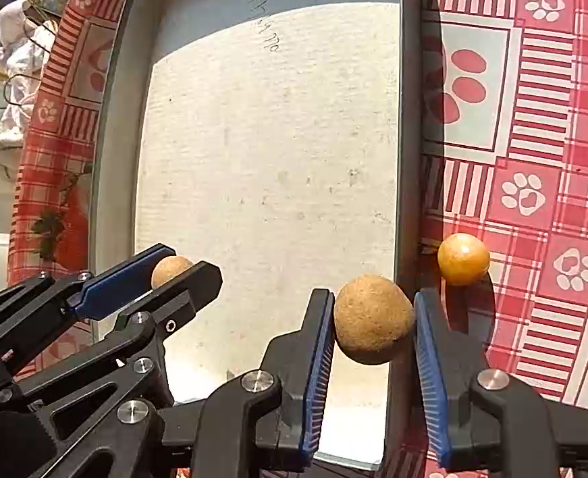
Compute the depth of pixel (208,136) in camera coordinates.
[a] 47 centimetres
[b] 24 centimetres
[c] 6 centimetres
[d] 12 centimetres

[b] 24 centimetres

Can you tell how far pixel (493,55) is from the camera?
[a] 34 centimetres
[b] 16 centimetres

[b] 16 centimetres

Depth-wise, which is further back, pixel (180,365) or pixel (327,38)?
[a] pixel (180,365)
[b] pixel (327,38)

[a] pixel (180,365)

